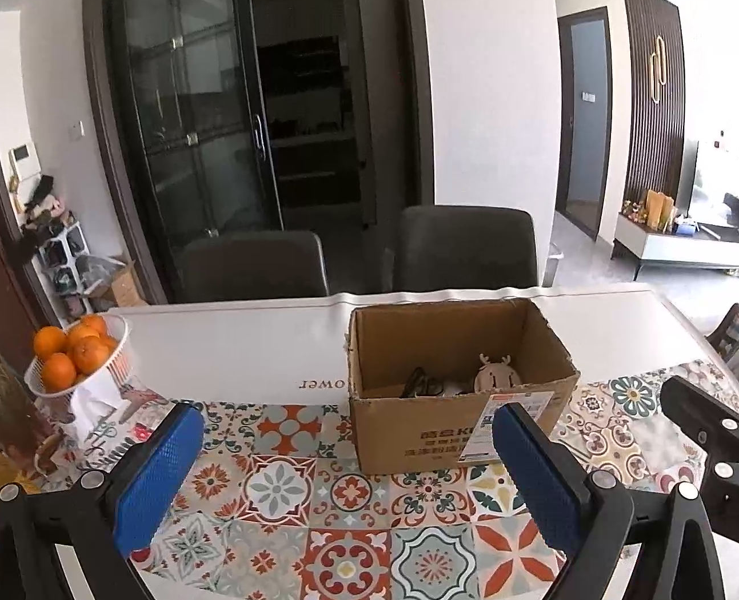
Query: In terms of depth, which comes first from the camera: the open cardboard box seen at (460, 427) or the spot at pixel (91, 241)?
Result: open cardboard box seen at (460, 427)
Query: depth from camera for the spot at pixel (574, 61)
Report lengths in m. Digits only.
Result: 2.54
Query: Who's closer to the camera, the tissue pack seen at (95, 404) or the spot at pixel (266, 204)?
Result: tissue pack seen at (95, 404)
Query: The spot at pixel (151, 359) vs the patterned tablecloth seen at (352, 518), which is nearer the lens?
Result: patterned tablecloth seen at (352, 518)
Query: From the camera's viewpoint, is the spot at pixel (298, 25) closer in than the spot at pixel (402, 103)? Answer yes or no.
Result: no
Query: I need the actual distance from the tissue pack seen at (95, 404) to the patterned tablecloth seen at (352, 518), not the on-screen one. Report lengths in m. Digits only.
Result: 0.37
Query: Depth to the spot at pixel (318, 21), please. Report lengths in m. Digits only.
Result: 2.45
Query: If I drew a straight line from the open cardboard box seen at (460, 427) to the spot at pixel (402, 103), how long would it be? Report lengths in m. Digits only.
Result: 1.50
